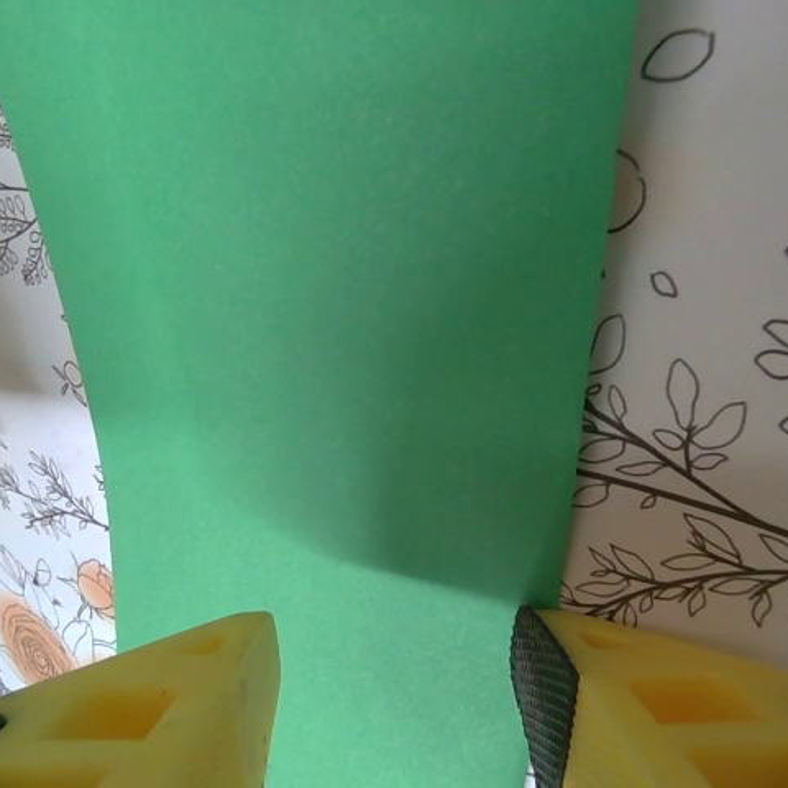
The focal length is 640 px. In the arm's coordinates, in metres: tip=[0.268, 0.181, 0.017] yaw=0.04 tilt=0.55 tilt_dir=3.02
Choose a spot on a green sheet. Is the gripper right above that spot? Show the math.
Green sheet: pixel (324, 212)
Going straight down, the gripper lands at: (430, 607)
Offset right in the image ≈ -0.015 m
Offset up in the image ≈ 0.059 m
Image right, in the arm's axes = (cos(yaw), sin(yaw)) = (cos(0.04), sin(0.04)) = (0.999, 0.040)
Image up, in the arm's axes = (-sin(yaw), cos(yaw)) = (-0.040, 0.999)
Move = offset right × image right + offset up × image up = -0.015 × (0.999, 0.040) + 0.059 × (-0.040, 0.999) = (-0.017, 0.058) m
Target = tip + move = (0.268, 0.181) + (-0.017, 0.058) = (0.251, 0.239) m
Distance to move = √((-0.017)² + 0.058²) = 0.060 m
Lined up (within 0.02 m)? 0.060 ≥ 0.02, so no
